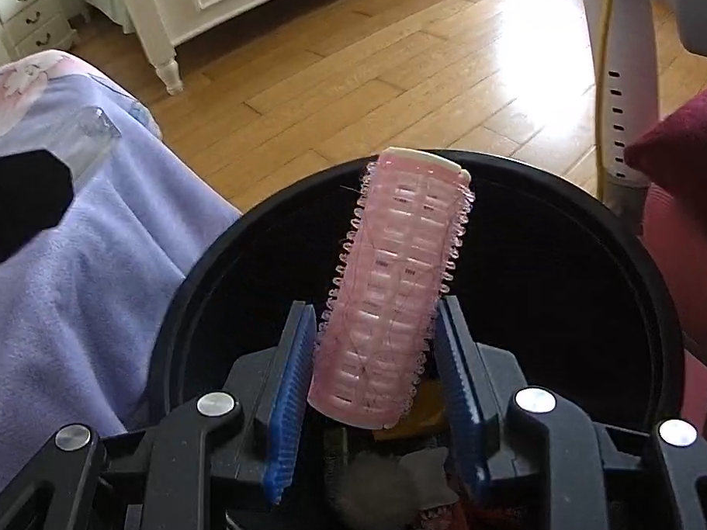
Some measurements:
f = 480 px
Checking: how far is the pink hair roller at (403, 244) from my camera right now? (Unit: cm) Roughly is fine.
The pink hair roller at (403, 244) sits about 11 cm away.
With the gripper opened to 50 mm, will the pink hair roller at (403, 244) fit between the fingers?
Yep.
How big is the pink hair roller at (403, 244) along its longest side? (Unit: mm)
Probably 69 mm.
